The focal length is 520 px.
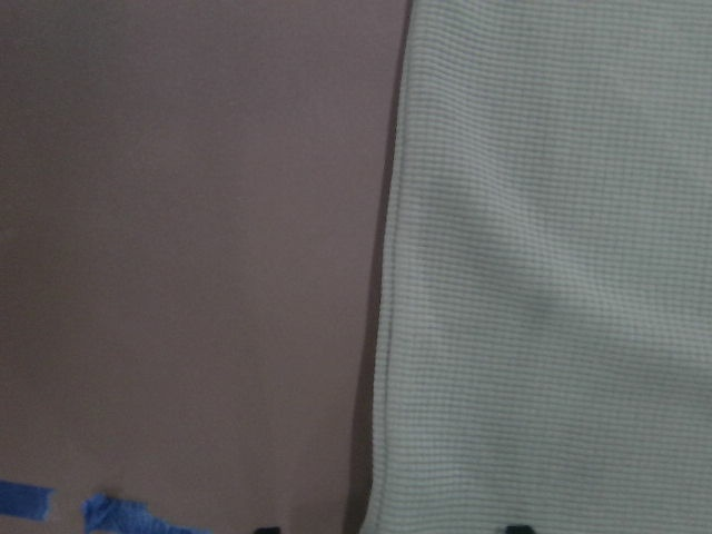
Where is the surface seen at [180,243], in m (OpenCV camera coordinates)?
(-0.053, -0.008, 0.158)

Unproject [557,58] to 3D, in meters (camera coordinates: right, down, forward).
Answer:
(0.061, -0.065, 0.158)

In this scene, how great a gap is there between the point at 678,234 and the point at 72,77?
191 millimetres

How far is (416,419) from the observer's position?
0.153 m

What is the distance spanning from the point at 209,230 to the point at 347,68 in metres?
0.065

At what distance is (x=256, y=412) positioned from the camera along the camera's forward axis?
156 millimetres

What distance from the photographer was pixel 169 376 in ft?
0.514

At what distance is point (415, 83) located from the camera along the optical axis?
155 mm

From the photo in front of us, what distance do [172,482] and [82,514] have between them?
3.0 cm

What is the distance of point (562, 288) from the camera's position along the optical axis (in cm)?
15.2

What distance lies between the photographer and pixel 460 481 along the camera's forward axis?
0.507 feet

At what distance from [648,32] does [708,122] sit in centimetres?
3.3

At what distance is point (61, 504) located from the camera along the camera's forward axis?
15.7 cm

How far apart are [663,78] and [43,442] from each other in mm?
219

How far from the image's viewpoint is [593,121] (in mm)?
157

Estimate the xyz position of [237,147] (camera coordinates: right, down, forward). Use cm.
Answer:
(-3.6, -3.7, 15.8)

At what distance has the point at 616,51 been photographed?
0.157m

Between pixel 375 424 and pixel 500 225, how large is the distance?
2.74 inches
